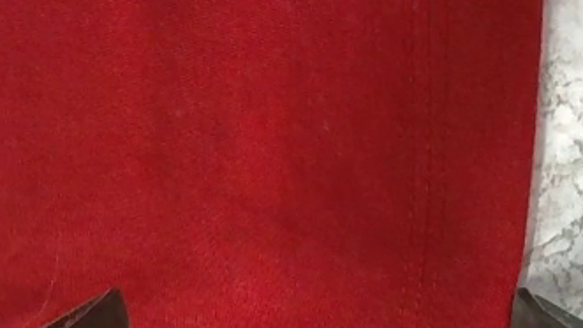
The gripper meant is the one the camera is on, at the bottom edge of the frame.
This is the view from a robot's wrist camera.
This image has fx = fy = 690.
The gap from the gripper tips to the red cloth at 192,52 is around 64 mm.
